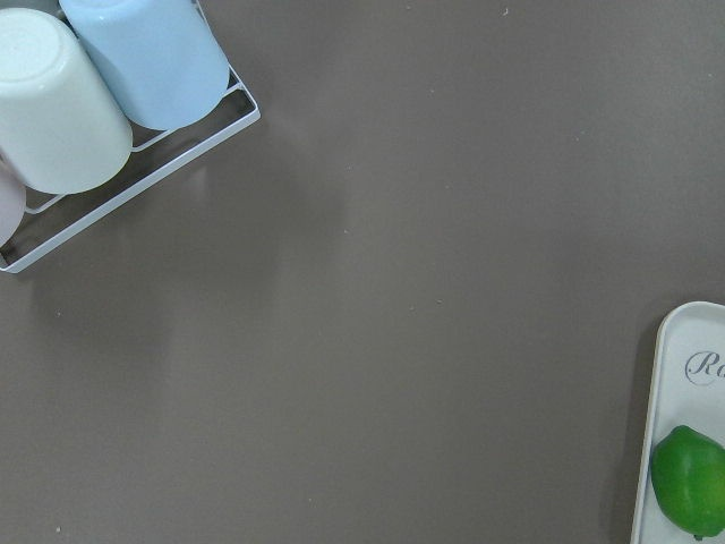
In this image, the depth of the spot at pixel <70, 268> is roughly 40.0 cm.
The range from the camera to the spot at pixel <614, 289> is 41.4 cm.
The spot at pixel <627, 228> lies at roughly 42.2 cm from the camera.
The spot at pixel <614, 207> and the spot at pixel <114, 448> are 42.4 cm apart.
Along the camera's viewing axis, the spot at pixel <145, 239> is 40.5 cm out.
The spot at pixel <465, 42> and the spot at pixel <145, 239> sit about 30.5 cm from each other.
